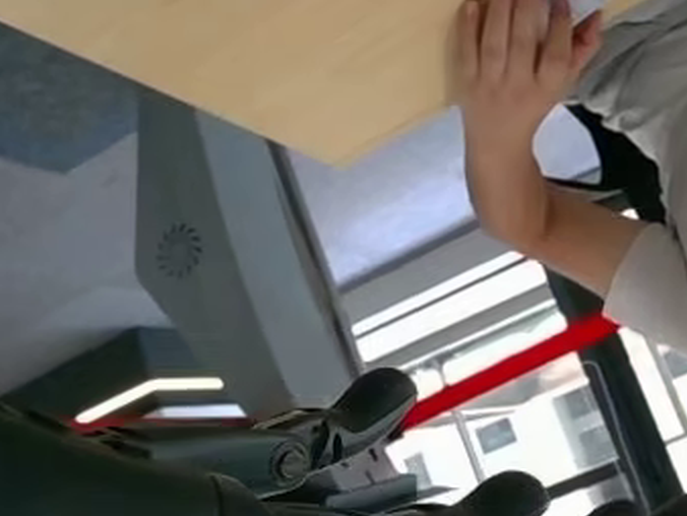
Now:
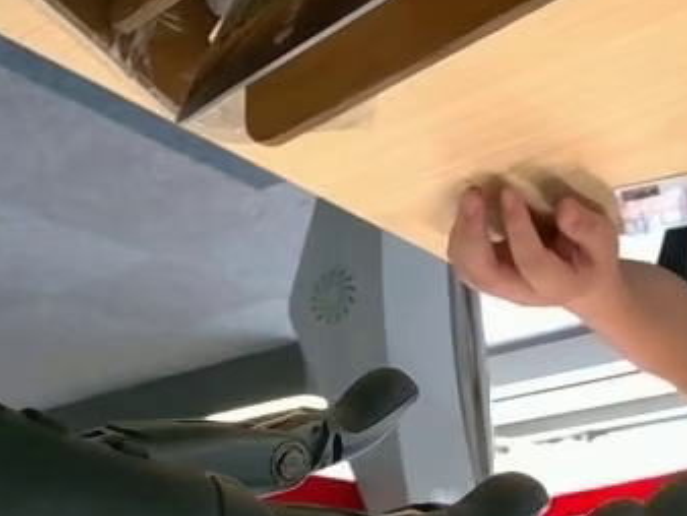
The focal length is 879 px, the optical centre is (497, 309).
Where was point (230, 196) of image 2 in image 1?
[33, 188]
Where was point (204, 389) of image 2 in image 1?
[45, 400]
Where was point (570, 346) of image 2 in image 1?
[407, 274]
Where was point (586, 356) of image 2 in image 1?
[424, 280]
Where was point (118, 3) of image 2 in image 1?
out of view
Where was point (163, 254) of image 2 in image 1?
out of view
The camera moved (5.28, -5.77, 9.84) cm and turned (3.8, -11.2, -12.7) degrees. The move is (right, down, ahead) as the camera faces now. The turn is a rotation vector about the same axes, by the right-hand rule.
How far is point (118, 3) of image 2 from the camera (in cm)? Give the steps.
Match in image 1: out of view, so can't triangulate
Estimated depth ≈ 19.1 cm
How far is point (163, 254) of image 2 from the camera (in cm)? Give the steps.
Match in image 1: out of view, so can't triangulate
Estimated depth ≈ 243.5 cm
